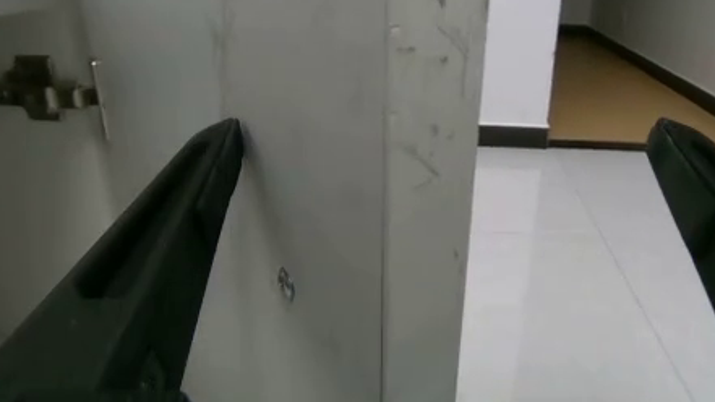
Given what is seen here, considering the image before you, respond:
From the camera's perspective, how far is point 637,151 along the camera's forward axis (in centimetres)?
183.6

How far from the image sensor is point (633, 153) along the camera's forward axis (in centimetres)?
183.4

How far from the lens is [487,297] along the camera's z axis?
41.95 inches

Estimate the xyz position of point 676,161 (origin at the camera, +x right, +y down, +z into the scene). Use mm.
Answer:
(68, -8, 106)

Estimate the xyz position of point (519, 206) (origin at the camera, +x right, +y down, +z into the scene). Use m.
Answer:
(0.451, 0.015, 1.434)

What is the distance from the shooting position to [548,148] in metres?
1.844

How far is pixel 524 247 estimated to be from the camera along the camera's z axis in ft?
4.098

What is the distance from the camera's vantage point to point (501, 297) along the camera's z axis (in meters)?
1.068

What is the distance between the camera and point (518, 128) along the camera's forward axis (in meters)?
1.774

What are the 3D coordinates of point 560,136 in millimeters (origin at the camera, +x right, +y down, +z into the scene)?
(728, -230, 1827)

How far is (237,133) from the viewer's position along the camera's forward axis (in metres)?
0.132

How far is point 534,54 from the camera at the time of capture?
166.7 cm
